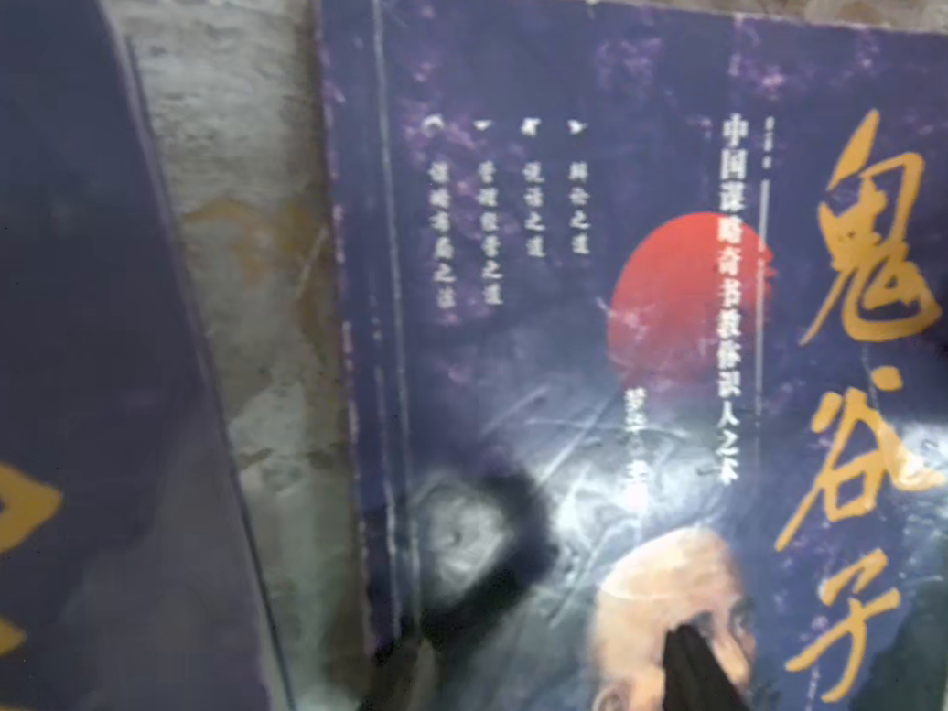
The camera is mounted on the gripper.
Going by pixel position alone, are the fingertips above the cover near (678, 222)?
no
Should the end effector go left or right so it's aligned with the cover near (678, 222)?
right
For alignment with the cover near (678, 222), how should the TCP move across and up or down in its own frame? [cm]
right by 2.3, up by 5.0
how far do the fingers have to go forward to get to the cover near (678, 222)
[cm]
4.3
